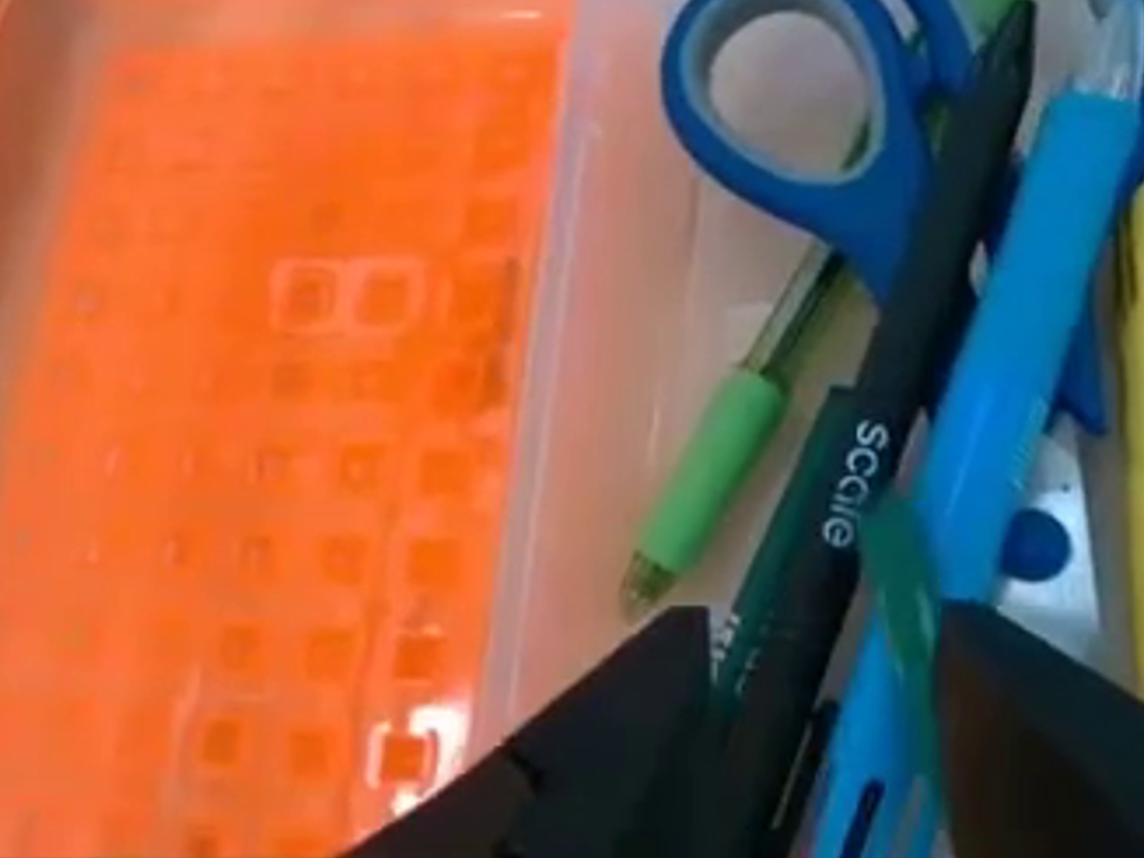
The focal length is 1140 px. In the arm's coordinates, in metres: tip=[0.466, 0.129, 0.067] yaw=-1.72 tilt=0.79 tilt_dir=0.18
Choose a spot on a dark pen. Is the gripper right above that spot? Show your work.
Dark pen: pixel (872, 421)
Spot straight below the gripper: (915, 734)
Offset right in the picture ≈ -0.001 m
Offset up in the picture ≈ 0.041 m
Picture right, in the arm's axes = (cos(yaw), sin(yaw)) = (cos(-1.72), sin(-1.72)) = (-0.149, -0.989)
Picture up, in the arm's axes = (-sin(yaw), cos(yaw)) = (0.989, -0.149)
Move = offset right * picture right + offset up * picture up = -0.001 * (-0.149, -0.989) + 0.041 * (0.989, -0.149) = (0.041, -0.005) m
New position = tip + move = (0.466, 0.129) + (0.041, -0.005) = (0.507, 0.124) m
Length of the move = sqrt(0.041^2 + (-0.005)^2) = 0.041 m
Lined up (within 0.02 m)? 0.041 >= 0.02, so no
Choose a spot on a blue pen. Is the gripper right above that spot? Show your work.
Blue pen: pixel (1030, 348)
Spot straight below the gripper: (915, 734)
Offset right in the picture ≈ 0.021 m
Offset up in the picture ≈ 0.048 m
Picture right, in the arm's axes = (cos(yaw), sin(yaw)) = (cos(-1.72), sin(-1.72)) = (-0.149, -0.989)
Picture up, in the arm's axes = (-sin(yaw), cos(yaw)) = (0.989, -0.149)
Move = offset right * picture right + offset up * picture up = 0.021 * (-0.149, -0.989) + 0.048 * (0.989, -0.149) = (0.044, -0.028) m
New position = tip + move = (0.466, 0.129) + (0.044, -0.028) = (0.510, 0.101) m
Length of the move = sqrt(0.044^2 + (-0.028)^2) = 0.052 m
Lined up (within 0.02 m)? 0.052 >= 0.02, so no
